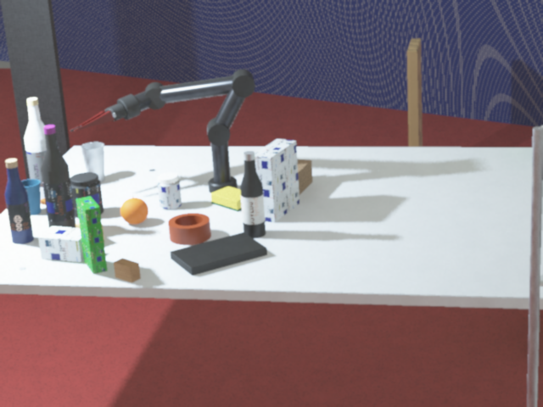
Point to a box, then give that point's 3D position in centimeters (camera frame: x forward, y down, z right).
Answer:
(92, 235), at (291.0, 7.9, -44.8)

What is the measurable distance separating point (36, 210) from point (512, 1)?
11.367 ft

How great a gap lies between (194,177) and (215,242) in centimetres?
58.4

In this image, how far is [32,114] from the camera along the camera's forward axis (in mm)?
3405

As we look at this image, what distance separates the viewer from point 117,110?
338.9 centimetres

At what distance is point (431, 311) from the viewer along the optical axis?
4251 millimetres

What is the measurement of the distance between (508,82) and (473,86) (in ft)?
0.669

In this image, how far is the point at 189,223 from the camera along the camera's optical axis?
10.377 ft

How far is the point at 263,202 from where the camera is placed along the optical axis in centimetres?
308.8

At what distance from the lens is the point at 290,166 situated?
10.630 ft

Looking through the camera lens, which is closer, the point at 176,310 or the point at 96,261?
the point at 96,261

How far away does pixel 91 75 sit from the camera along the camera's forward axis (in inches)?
307.40

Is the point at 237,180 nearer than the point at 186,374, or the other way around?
the point at 237,180

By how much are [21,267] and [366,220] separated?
92.7cm

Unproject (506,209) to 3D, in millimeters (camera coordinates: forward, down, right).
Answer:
(3188, 15, 641)

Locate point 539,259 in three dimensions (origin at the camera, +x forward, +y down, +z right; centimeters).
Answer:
(223.7, 10.7, 51.3)

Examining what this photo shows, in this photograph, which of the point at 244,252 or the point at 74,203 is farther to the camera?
the point at 74,203

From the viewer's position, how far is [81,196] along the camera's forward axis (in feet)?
10.749
